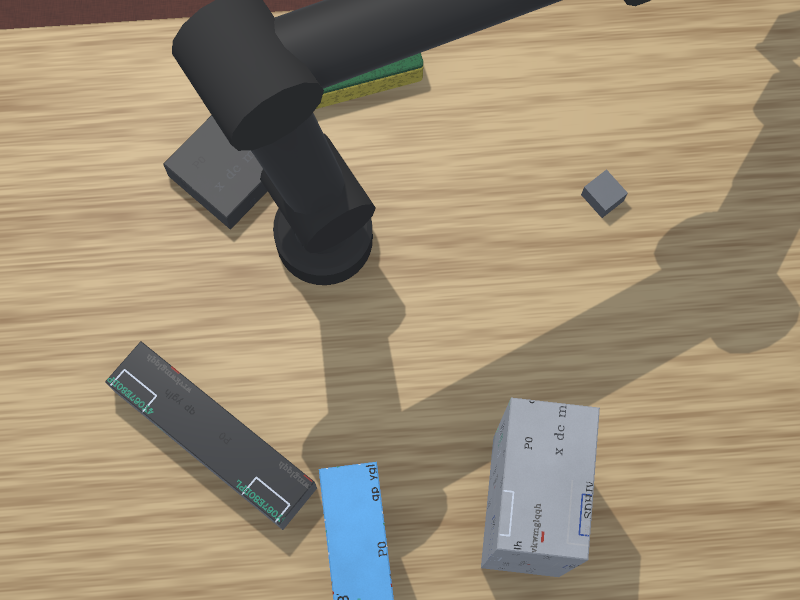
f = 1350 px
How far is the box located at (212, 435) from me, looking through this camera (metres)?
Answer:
0.996 m
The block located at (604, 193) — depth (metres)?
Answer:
1.070 m
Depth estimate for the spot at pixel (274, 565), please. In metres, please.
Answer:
1.008 m
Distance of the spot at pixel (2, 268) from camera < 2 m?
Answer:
yes
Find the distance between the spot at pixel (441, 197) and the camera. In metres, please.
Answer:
1.088 m
